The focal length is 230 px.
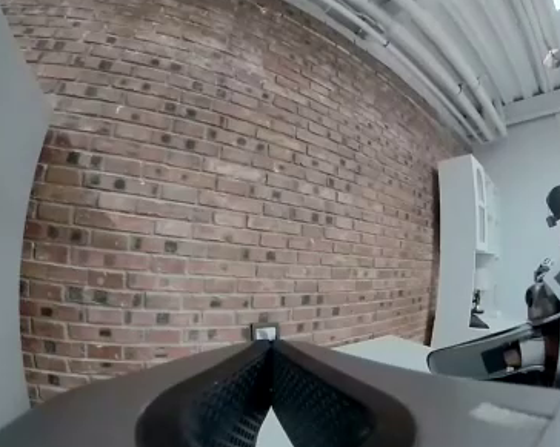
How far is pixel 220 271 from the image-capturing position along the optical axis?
75.0 centimetres

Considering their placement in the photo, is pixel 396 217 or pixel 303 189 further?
pixel 396 217

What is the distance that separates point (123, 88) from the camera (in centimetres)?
61.7

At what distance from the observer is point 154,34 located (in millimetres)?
667

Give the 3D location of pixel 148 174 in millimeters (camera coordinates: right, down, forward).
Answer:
(-405, -156, 653)

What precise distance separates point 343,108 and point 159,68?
0.88m

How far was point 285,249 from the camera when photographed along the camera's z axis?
884 millimetres

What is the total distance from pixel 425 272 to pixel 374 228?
66.5 cm

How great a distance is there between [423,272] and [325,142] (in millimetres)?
1128

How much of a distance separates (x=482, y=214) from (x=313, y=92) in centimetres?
144.6

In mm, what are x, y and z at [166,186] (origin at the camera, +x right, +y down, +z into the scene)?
(-354, -118, 680)

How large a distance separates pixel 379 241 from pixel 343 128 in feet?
2.02

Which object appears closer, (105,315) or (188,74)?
(105,315)

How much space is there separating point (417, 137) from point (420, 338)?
4.767 feet

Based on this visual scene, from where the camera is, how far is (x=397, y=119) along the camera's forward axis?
4.620ft

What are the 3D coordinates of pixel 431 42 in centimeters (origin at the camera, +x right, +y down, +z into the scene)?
(102.3, -122.3, 118.4)

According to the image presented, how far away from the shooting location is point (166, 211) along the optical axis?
26.61 inches

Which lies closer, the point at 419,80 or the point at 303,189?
the point at 303,189

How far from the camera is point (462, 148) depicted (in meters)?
2.13

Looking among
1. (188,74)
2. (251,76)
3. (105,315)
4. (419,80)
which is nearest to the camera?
(105,315)

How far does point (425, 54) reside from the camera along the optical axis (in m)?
1.22

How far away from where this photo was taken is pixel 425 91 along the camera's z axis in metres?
1.67

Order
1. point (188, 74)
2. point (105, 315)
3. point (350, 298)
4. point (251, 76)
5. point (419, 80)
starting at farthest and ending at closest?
point (419, 80), point (350, 298), point (251, 76), point (188, 74), point (105, 315)
